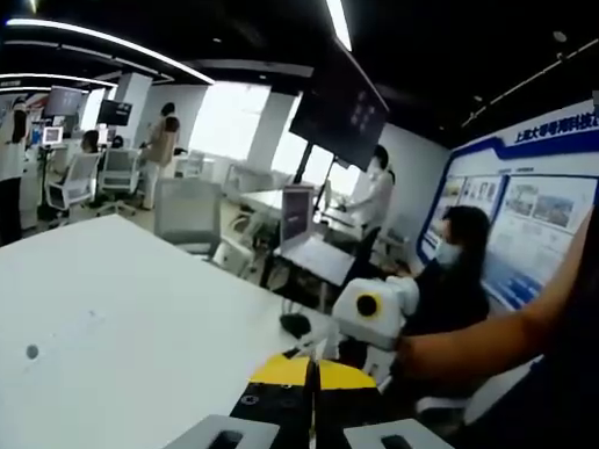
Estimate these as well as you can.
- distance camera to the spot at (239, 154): 4.57 m
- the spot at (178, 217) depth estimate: 1.30 m
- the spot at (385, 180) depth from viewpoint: 2.28 m
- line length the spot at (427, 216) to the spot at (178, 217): 3.73 m
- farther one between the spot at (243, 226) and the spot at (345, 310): the spot at (243, 226)
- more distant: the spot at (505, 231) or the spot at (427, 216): the spot at (427, 216)
